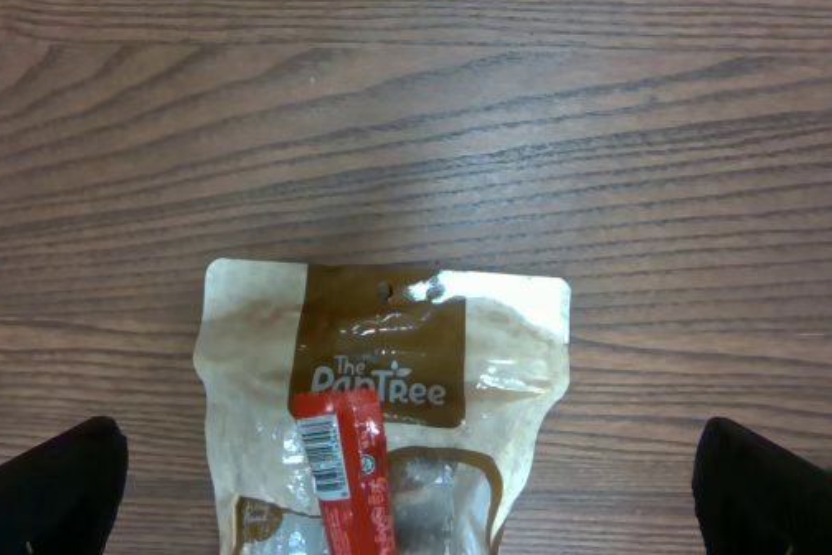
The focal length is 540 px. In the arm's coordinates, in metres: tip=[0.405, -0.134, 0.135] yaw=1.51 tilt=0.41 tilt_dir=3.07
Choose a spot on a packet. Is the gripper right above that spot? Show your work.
Packet: at (446, 339)
Going straight down, the gripper lands at: (399, 324)
Error right in the image ≈ 0.019 m
Error up in the image ≈ -0.006 m
Image right, in the arm's axes = (cos(yaw), sin(yaw)) = (cos(1.51), sin(1.51)) = (0.061, 0.998)
Image up, in the arm's axes = (-sin(yaw), cos(yaw)) = (-0.998, 0.061)
Move = error right · image right + error up · image up = 0.019 · (0.061, 0.998) + (-0.006) · (-0.998, 0.061) = (0.007, 0.019) m
Goal = tip + move = (0.405, -0.134) + (0.007, 0.019) = (0.412, -0.115) m
Distance to move = √(0.007² + 0.019²) = 0.02025 m
Lined up (within 0.02 m)? 0.02025 ≥ 0.02, so no
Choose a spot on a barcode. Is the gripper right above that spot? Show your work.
Barcode: at (319, 428)
Going straight down, the gripper lands at: (399, 324)
Error right in the image ≈ -0.031 m
Error up in the image ≈ -0.036 m
Image right, in the arm's axes = (cos(yaw), sin(yaw)) = (cos(1.51), sin(1.51)) = (0.061, 0.998)
Image up, in the arm's axes = (-sin(yaw), cos(yaw)) = (-0.998, 0.061)
Move = error right · image right + error up · image up = -0.031 · (0.061, 0.998) + (-0.036) · (-0.998, 0.061) = (0.034, -0.033) m
Goal = tip + move = (0.405, -0.134) + (0.034, -0.033) = (0.439, -0.167) m
Distance to move = √(0.034² + (-0.033)²) = 0.047 m
Lined up (within 0.02 m)? 0.047 ≥ 0.02, so no
